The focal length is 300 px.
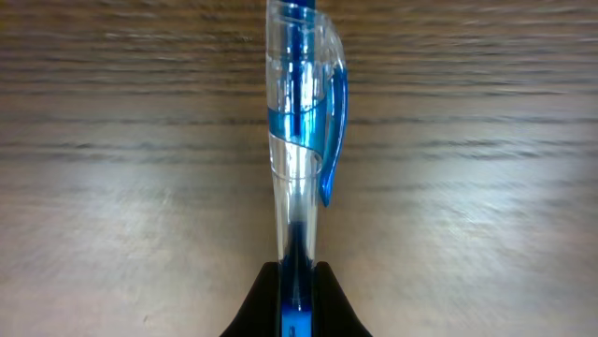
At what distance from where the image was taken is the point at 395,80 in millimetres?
73

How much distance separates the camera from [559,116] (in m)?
0.077

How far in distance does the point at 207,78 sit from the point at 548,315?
0.152 metres

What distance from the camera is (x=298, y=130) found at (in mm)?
71

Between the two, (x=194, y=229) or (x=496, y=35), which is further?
(x=194, y=229)

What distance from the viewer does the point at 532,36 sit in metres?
0.068

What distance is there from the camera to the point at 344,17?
0.218 feet

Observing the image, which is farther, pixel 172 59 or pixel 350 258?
pixel 350 258

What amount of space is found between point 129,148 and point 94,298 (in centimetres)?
7.6

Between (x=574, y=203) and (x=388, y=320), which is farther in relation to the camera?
(x=388, y=320)

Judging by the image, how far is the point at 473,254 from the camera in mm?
103

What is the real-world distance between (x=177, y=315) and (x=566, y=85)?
0.151 meters

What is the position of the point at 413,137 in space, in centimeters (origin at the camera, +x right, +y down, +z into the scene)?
(3.0, -0.9, 8.1)

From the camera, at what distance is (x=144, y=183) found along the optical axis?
9.2 centimetres

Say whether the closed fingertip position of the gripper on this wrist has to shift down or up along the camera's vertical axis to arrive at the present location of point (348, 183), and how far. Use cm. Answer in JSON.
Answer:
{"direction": "up", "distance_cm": 3.0}

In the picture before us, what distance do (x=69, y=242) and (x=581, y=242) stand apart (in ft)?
0.570

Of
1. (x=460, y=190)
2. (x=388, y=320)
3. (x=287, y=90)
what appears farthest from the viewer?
(x=388, y=320)

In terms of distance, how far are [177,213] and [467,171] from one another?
8.9 cm

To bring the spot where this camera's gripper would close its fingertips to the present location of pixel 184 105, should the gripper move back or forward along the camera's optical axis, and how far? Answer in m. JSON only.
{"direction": "back", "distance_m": 0.017}

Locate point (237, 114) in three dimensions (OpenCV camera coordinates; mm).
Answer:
(-16, -14, 79)

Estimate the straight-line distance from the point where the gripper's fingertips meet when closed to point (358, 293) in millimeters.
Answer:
33

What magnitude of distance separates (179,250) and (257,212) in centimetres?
3.4

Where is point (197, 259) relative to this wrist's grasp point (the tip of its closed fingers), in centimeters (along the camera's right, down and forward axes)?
(-3.5, -0.2, 1.3)

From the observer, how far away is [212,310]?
0.123 metres

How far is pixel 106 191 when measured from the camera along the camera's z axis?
3.68 inches

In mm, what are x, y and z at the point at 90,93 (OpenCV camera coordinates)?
(-54, -20, 77)

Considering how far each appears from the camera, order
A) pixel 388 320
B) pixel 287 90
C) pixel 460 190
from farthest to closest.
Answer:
pixel 388 320 → pixel 460 190 → pixel 287 90
